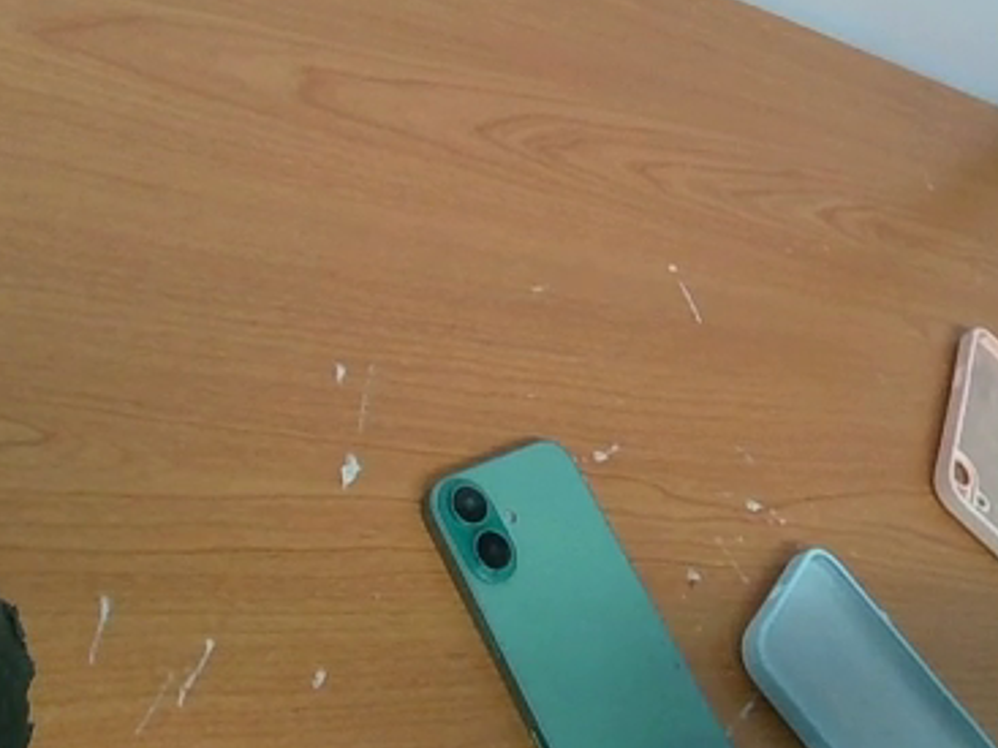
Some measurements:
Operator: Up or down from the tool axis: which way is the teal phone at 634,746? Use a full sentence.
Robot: To aim directly at the teal phone at 634,746, the end effector must shift, in its own frame, down.
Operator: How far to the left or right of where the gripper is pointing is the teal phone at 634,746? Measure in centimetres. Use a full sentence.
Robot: I need to move sideways to line up with the teal phone at 634,746, and the move is 4.0 centimetres to the right.
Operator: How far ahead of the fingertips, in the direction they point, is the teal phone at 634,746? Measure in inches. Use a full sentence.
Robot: The gripper's remaining advance to be level with the teal phone at 634,746 is 7.3 inches.
